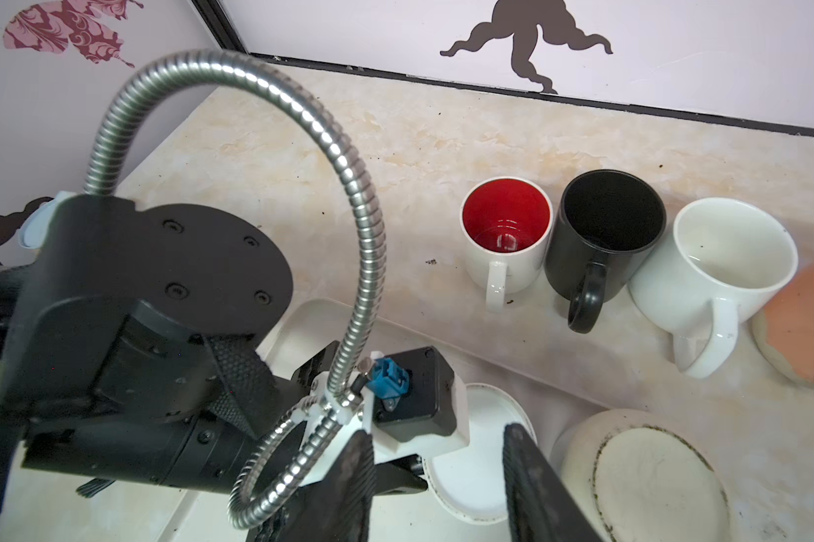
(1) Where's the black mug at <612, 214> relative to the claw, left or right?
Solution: Right.
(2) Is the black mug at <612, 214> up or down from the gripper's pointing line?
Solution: Down.
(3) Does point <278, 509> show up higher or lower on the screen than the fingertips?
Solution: Lower.
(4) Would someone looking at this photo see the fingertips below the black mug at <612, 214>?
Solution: Yes.
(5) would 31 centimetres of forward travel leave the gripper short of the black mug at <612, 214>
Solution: No.
